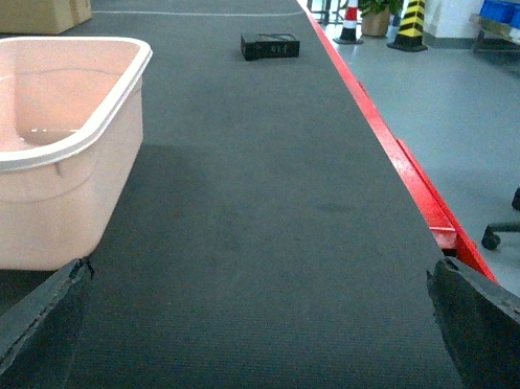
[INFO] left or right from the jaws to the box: left
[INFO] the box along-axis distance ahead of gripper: 17.6 centimetres
